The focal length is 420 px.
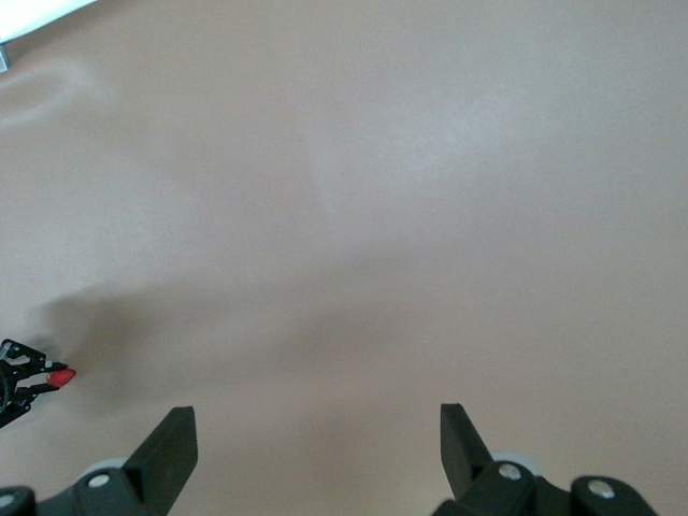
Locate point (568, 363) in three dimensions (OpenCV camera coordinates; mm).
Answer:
(331, 156, 618)

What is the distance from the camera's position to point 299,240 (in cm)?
63.2

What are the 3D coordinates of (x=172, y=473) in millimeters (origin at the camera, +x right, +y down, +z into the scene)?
(-55, 68, 131)

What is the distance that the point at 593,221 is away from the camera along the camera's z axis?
584 millimetres

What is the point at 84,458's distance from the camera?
73.1cm

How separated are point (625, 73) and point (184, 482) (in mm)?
668

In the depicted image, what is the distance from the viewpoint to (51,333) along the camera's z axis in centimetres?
70.0

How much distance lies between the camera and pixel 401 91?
0.58 meters

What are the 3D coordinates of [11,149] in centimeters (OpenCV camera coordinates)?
(-53.3, -17.4, 65.5)

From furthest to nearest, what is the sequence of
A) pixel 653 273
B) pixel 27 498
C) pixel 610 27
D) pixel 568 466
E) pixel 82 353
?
pixel 82 353 > pixel 568 466 > pixel 653 273 > pixel 610 27 > pixel 27 498

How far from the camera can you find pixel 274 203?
627 millimetres

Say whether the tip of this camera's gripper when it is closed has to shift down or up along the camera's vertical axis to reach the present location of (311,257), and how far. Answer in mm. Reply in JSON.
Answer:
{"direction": "up", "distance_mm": 63}

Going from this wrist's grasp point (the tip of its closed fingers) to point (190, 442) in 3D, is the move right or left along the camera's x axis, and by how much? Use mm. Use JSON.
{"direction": "left", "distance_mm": 47}

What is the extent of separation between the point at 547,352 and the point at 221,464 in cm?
56.3

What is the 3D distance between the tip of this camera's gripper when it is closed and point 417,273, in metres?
0.47

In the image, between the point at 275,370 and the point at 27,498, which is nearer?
the point at 27,498

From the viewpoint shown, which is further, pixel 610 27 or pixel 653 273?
pixel 653 273

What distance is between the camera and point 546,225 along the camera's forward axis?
0.59 m

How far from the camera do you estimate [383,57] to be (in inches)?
22.66

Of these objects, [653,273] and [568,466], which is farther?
[568,466]

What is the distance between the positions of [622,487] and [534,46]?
0.60 metres

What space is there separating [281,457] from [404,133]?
1.818ft

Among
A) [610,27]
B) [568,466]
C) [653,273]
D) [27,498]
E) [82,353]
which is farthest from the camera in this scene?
[82,353]

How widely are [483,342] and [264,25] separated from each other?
0.56 metres

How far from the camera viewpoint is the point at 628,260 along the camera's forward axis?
0.59m

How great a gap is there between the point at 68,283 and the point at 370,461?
22.76 inches

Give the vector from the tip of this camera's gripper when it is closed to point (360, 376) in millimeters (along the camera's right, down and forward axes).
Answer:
(33, 125, 493)
